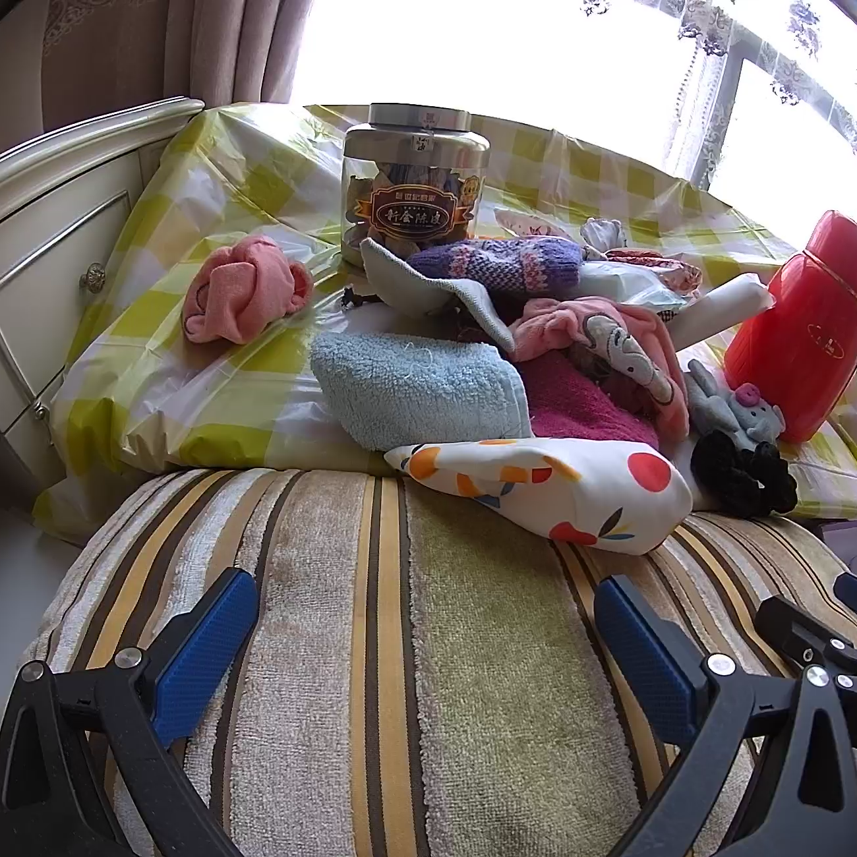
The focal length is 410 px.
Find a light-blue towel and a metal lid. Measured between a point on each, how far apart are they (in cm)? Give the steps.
Light-blue towel: pixel (393, 391), depth ≈ 18.8 cm
Metal lid: pixel (382, 114), depth ≈ 25.8 cm
Offset across the image ≈ 26.3 cm
Depth offset = 25.8 - 18.8 = 7.0 cm
Total distance = √(offset across the image² + depth offset²) = √(26.3² + 7.0²) = 27.2 cm
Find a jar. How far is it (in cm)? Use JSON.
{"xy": [415, 165], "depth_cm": 27.1}
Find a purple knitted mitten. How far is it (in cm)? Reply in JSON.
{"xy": [539, 265], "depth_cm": 24.2}
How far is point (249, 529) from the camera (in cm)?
13.1
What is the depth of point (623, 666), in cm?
8.3
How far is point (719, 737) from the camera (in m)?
0.04
